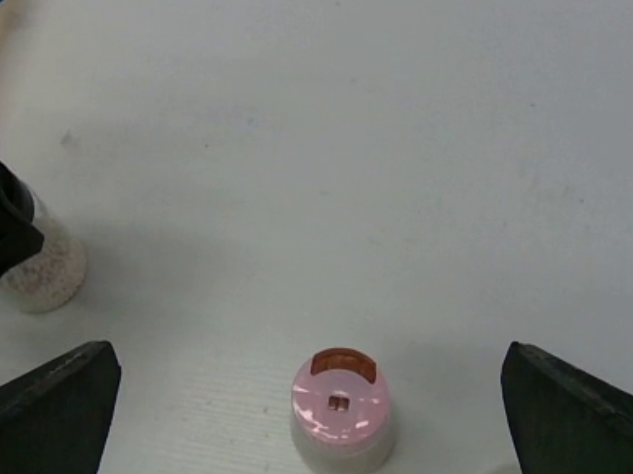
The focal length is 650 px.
Can you see if the pink-capped jar at (345, 432) is left of the fingertips?
1. Yes 2. No
Answer: 2
Estimate the distance between the camera and the pink-capped jar at (345, 432).
1. 204.4 cm 2. 29.5 cm 3. 56.3 cm 4. 107.2 cm
Answer: 2
